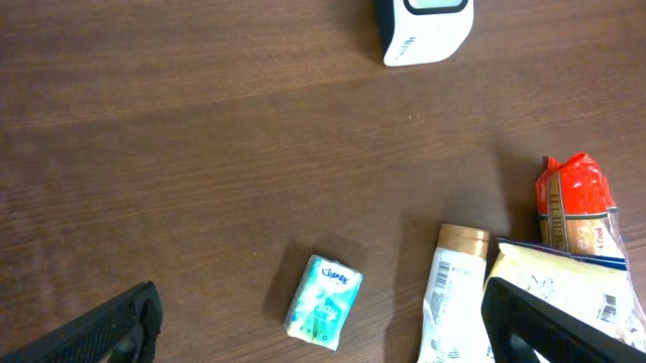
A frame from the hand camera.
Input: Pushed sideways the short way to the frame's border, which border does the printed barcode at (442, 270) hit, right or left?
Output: Right.
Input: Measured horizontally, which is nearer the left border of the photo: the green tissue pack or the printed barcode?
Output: The green tissue pack.
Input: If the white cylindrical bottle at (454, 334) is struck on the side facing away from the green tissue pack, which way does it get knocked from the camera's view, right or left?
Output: Left.
